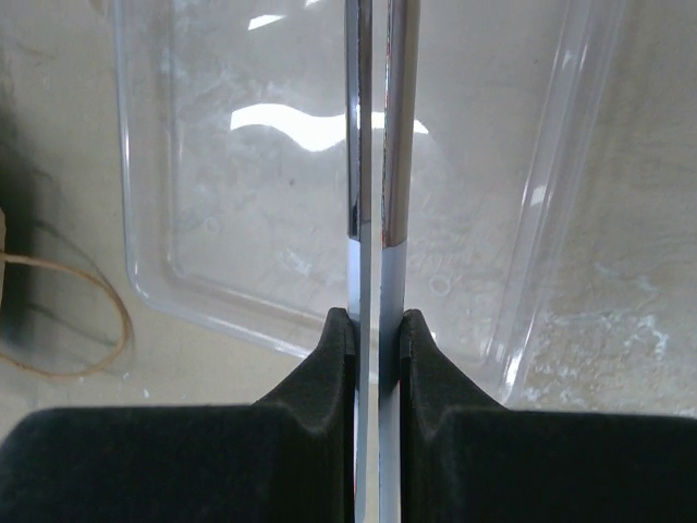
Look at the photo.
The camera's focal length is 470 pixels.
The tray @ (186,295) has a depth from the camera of 31.6 centimetres.
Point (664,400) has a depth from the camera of 20.2 centimetres.
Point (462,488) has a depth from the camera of 3.2 centimetres.
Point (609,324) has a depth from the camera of 20.5 centimetres.
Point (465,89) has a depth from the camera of 20.6 centimetres.
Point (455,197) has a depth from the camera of 22.0 centimetres.
